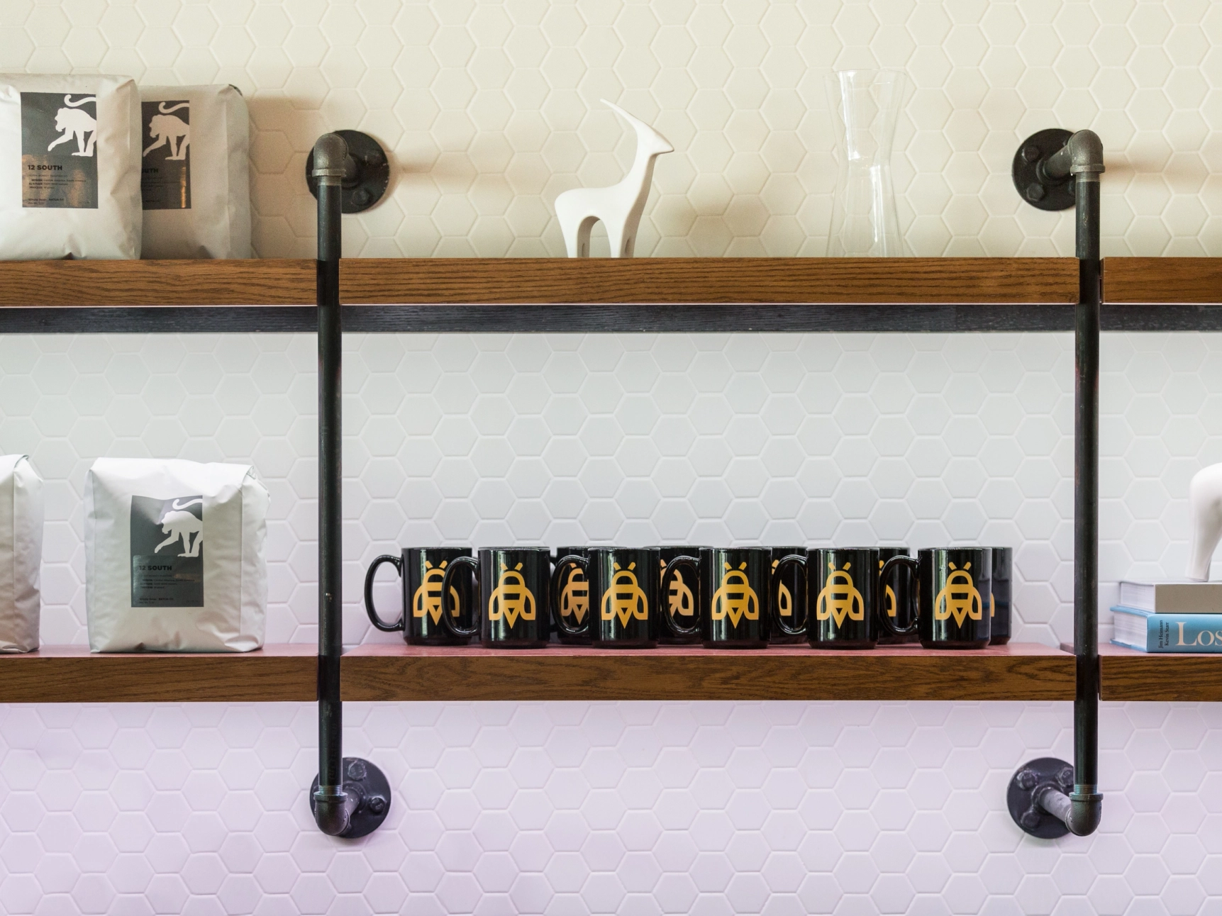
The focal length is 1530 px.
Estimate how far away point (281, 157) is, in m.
1.760
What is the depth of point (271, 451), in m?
1.761
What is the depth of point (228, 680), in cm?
150.6
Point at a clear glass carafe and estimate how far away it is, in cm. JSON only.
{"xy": [866, 163], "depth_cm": 166.6}
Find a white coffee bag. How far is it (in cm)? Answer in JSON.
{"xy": [174, 556], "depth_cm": 150.6}
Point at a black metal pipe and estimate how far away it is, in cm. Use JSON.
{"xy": [1084, 774], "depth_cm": 153.8}
